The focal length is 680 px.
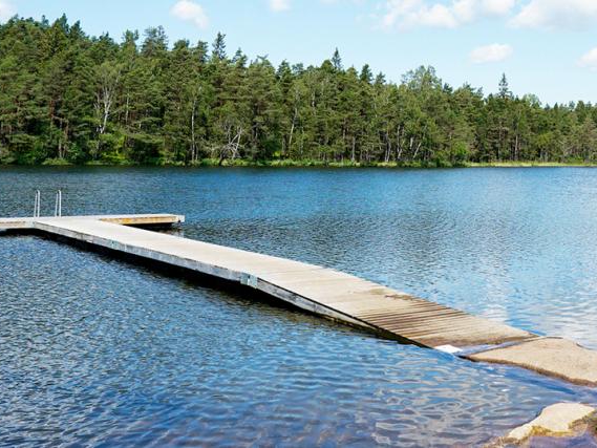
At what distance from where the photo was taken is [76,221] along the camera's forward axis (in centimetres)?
3269

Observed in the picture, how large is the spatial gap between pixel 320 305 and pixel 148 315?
4244 mm

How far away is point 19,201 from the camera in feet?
149

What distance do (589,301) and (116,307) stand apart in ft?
42.7

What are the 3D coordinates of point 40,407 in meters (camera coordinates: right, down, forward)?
(-3.98, 2.83, 10.54)

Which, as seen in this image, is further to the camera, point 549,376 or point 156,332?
point 156,332

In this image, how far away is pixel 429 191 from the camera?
66811 millimetres

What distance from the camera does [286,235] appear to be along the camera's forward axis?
31.9 m

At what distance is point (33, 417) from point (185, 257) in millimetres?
12039

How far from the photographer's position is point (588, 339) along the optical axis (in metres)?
15.1

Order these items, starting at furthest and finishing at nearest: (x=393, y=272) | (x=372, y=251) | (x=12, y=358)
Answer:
(x=372, y=251) → (x=393, y=272) → (x=12, y=358)

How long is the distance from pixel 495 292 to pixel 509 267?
4.72m

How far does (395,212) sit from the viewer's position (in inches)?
1761

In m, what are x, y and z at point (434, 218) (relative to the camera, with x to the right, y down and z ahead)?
(8.29, -0.32, 40.86)

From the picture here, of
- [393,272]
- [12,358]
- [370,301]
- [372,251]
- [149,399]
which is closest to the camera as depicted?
[149,399]

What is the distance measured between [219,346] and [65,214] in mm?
28972

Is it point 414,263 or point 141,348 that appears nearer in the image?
point 141,348

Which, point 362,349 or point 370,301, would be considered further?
point 370,301

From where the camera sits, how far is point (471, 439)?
9.45 metres

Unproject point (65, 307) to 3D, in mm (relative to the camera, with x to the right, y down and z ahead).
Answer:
(-5898, 2127, 17283)

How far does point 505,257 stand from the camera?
26.5 meters

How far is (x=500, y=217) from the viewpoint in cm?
4212

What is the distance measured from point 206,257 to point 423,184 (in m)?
60.0
